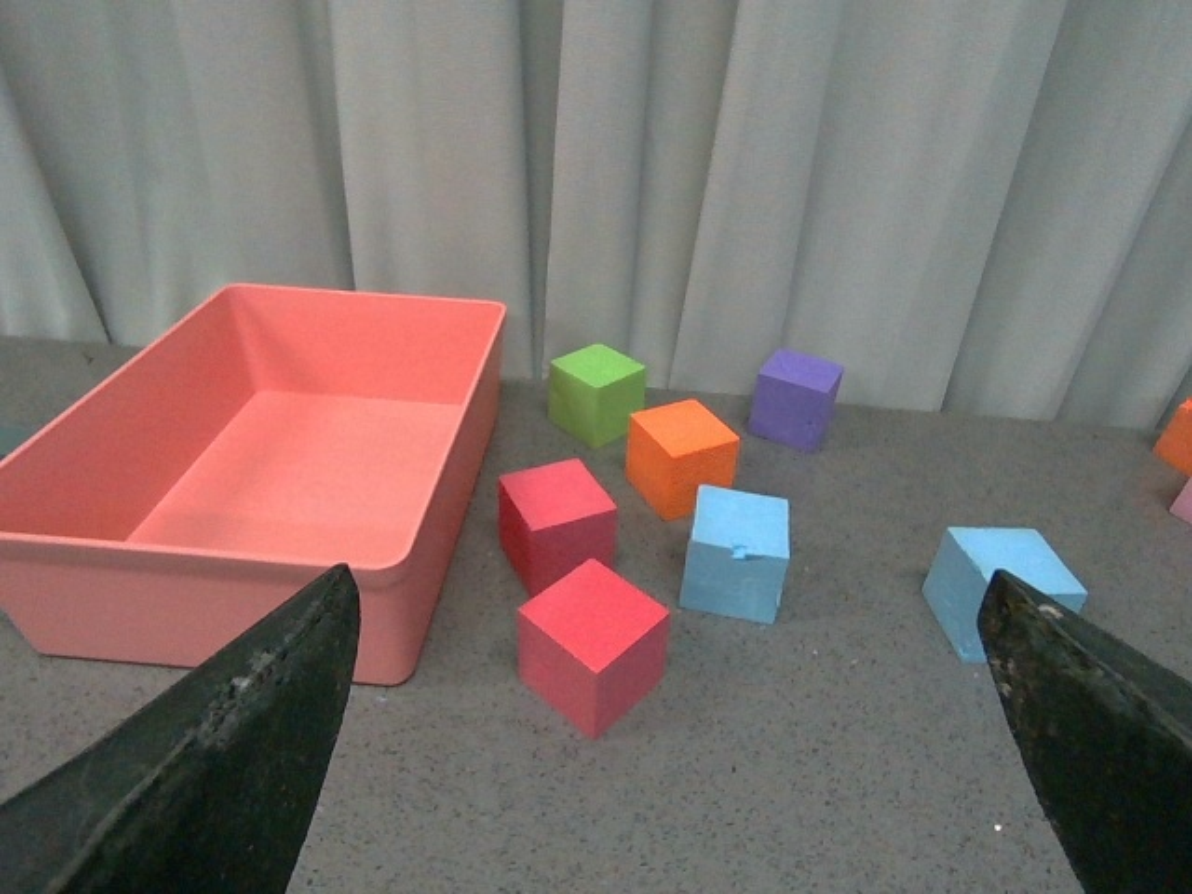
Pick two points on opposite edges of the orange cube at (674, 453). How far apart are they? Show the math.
Real size ~ 8.2 cm
Opposite edges: (632, 482), (721, 423)
Size in the image = sqrt((721 - 632)**2 + (482 - 423)**2) = 107 px
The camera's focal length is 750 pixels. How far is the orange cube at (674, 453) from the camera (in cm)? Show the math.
Distance = focal length * real size / size in the image = 750 * 8.2 / 107 = 57.5 cm
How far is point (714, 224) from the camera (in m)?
0.628
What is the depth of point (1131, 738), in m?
0.074
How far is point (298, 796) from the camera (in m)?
0.084
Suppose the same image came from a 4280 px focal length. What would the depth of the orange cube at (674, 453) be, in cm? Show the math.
Distance = focal length * real size / size in the image = 4280 * 8.2 / 107 = 328.0 cm
